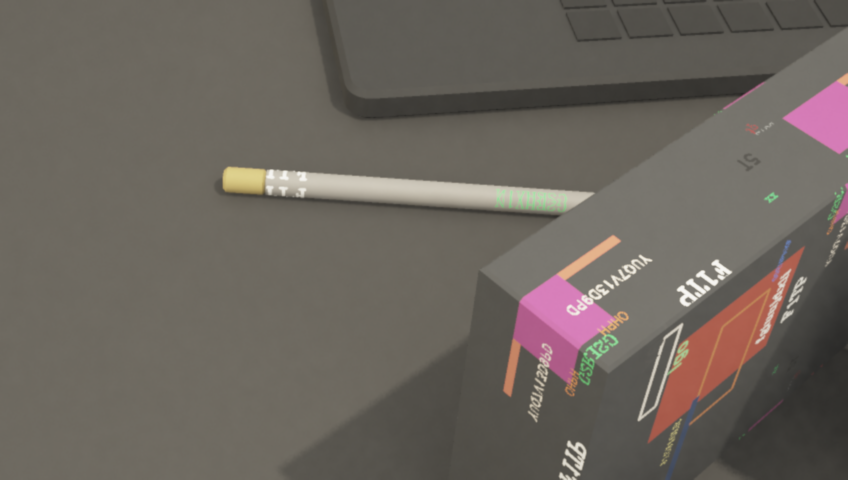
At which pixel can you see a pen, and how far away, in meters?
(400, 191), 0.409 meters

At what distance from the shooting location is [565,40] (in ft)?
1.511

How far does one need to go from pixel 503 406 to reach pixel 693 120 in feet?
0.647

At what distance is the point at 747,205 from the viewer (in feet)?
0.947

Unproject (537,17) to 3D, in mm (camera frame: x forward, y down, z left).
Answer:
(469, -79, -40)

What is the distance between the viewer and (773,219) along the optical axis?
0.939 feet

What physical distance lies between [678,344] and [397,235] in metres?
0.146

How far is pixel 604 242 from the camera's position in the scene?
27.8 cm

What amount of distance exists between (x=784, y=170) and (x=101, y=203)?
210 millimetres

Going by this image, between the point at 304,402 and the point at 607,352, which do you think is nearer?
the point at 607,352

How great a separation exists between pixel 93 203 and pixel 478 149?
124mm

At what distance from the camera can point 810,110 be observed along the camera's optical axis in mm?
314

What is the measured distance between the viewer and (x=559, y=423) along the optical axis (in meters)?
0.275

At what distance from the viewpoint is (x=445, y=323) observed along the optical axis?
0.381 meters

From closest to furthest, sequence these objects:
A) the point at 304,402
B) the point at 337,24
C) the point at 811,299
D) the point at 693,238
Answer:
the point at 693,238 < the point at 811,299 < the point at 304,402 < the point at 337,24

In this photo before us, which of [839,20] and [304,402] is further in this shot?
[839,20]

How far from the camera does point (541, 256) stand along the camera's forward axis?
10.76 inches

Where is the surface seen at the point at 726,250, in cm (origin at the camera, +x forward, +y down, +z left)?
(27.8, 0.2, -6.4)
